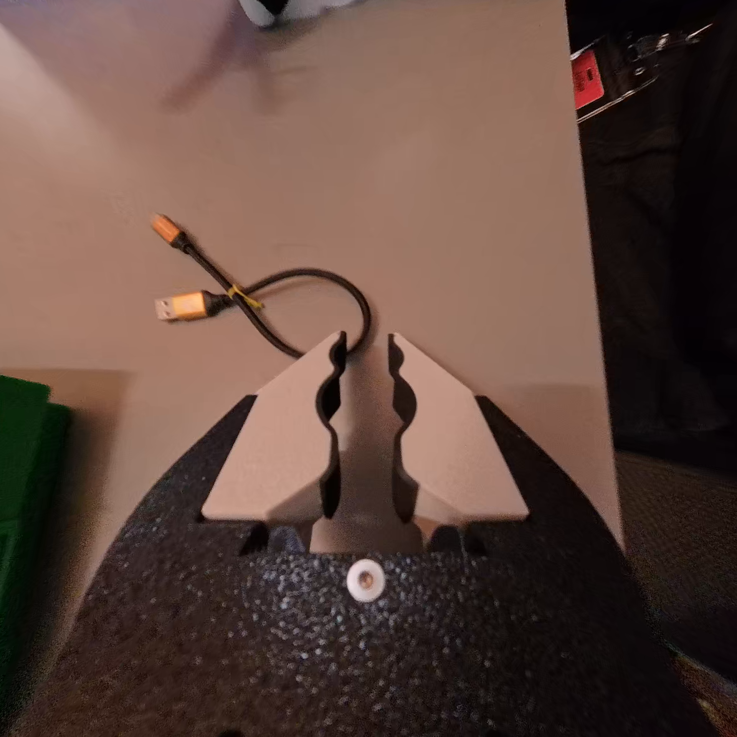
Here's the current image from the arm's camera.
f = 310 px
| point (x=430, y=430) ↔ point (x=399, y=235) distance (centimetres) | 13 |
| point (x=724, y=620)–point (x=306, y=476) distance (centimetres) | 21 |
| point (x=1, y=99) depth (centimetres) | 26 |
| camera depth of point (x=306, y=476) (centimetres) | 7 |
